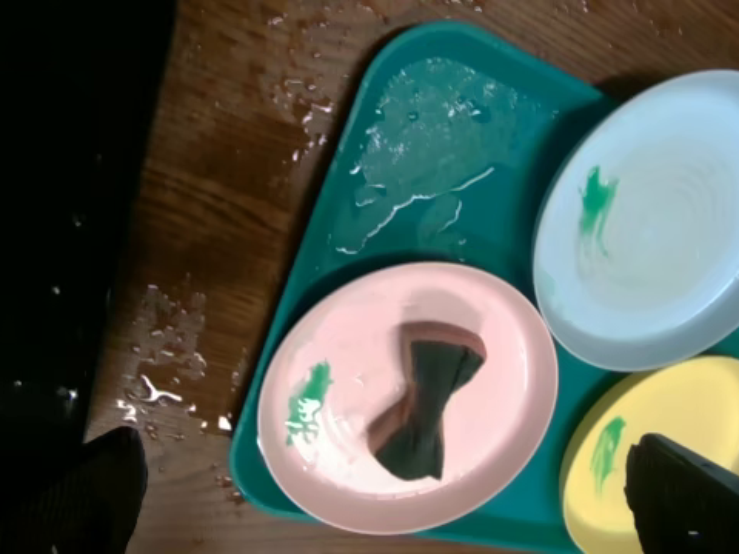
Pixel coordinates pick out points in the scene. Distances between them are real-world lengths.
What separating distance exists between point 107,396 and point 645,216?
33.8cm

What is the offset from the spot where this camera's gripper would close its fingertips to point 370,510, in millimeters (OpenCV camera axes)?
(-2, 121, 235)

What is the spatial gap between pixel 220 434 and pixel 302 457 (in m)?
0.05

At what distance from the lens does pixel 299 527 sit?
13.34 inches

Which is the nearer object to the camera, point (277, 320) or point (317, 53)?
point (317, 53)

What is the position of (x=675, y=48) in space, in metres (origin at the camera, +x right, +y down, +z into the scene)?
(0.181, -0.135, 0.286)

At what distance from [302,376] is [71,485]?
225 millimetres

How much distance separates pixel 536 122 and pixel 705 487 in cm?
24.6

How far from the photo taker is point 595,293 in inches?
12.53

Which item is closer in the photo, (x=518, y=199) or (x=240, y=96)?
(x=240, y=96)

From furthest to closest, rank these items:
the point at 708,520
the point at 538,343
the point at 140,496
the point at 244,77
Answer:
the point at 538,343 → the point at 244,77 → the point at 140,496 → the point at 708,520

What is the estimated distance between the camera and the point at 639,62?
285 mm

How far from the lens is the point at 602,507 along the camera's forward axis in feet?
1.28

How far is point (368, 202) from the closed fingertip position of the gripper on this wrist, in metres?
0.20

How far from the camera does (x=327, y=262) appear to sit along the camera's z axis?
28.3cm

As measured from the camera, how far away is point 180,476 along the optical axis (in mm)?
309

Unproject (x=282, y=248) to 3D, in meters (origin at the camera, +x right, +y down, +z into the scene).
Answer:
(-0.048, -0.016, 0.278)

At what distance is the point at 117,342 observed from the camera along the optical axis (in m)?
0.28

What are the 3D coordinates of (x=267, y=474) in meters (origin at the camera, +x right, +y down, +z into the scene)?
(-0.064, 0.124, 0.316)

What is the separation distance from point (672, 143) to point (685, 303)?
0.12 meters

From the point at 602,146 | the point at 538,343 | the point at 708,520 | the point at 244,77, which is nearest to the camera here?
the point at 708,520

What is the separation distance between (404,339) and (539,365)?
9.3cm

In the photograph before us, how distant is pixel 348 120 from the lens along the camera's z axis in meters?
0.25

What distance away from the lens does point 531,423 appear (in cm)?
33.2

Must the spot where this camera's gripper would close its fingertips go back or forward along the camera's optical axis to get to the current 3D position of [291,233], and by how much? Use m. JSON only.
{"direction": "forward", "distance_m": 0.181}

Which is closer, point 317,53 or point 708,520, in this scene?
point 708,520

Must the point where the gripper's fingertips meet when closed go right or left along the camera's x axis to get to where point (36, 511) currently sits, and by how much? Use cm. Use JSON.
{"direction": "left", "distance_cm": 4.7}
